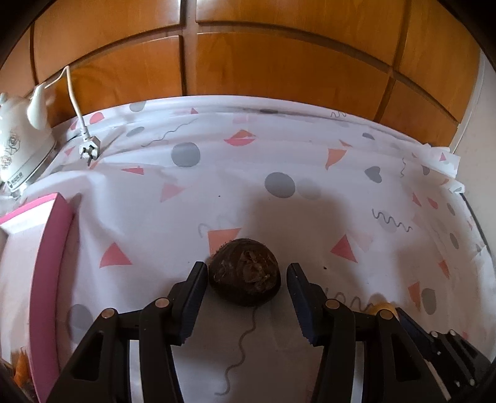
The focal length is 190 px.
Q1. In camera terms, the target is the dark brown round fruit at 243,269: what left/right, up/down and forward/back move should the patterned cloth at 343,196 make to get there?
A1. left 10.4 centimeters, down 5.0 centimeters, back 7.8 centimeters

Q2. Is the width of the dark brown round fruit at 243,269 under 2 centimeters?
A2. no

